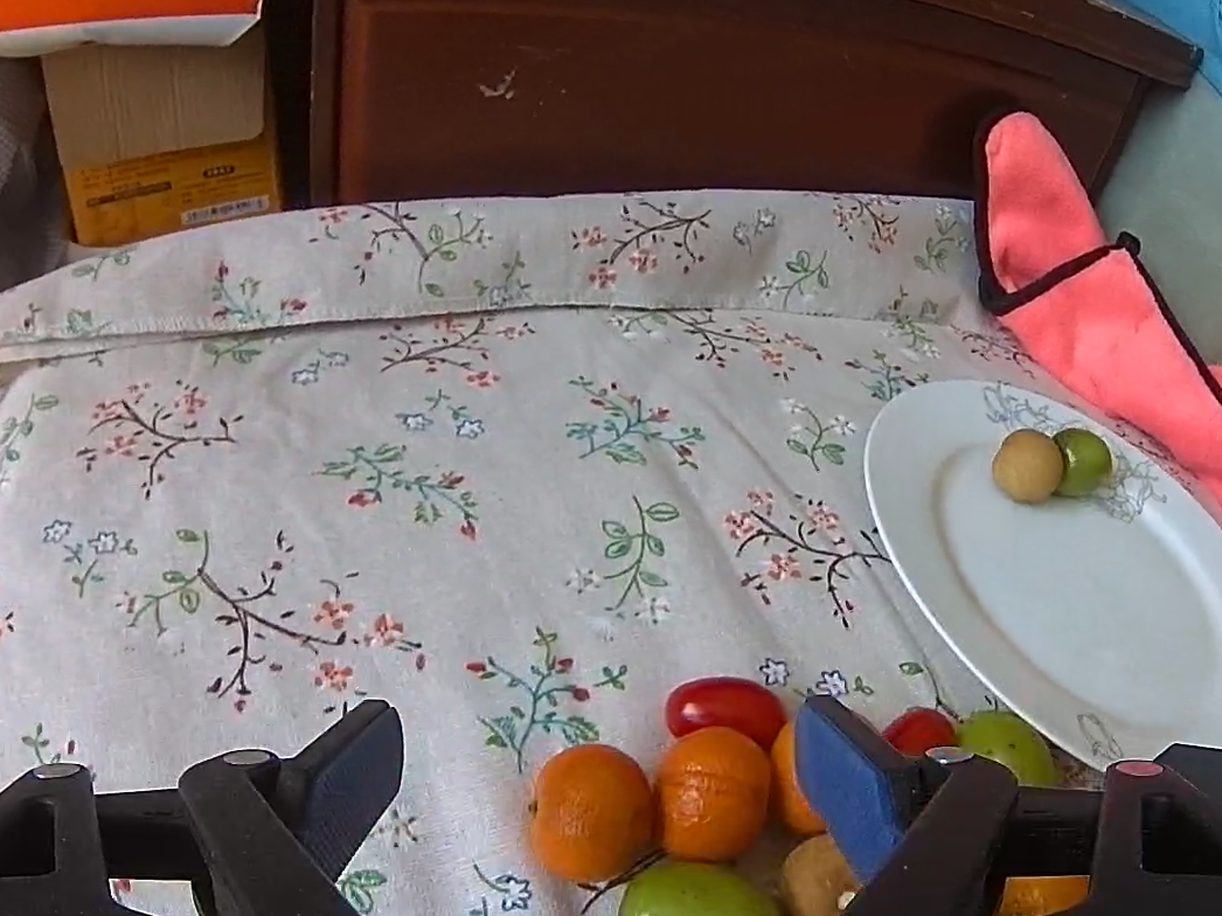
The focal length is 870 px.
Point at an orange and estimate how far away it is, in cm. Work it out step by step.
Pixel: (591, 802)
Edges: (529, 813), (654, 813)
Span in the image = 654 − 529 = 125 px
Physical span ≈ 2.8 cm
Depth = focal length × physical span ÷ span in the image = 870 × 2.8 ÷ 125 = 19.5 cm
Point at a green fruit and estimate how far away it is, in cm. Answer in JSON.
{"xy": [675, 907], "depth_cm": 17.2}
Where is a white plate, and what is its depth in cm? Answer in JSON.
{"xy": [1111, 617], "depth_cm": 28.0}
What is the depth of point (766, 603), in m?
0.26
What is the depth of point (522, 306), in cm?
35.1
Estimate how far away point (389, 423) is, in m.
0.29
